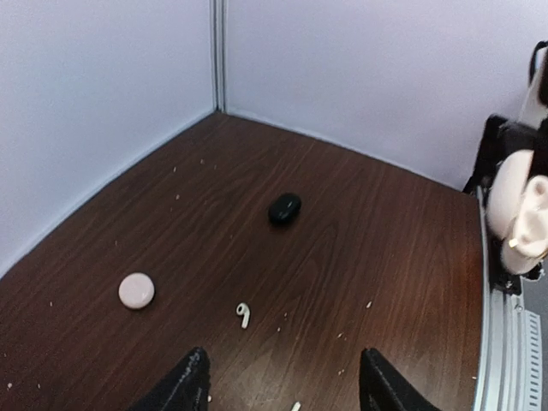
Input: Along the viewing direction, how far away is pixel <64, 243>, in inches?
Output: 15.4
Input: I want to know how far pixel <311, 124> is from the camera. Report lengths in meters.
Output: 0.713
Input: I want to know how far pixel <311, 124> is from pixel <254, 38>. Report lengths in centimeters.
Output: 26.7
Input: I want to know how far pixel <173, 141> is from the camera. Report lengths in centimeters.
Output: 62.5
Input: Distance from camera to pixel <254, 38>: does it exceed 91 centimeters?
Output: no
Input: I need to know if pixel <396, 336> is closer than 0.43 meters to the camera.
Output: yes
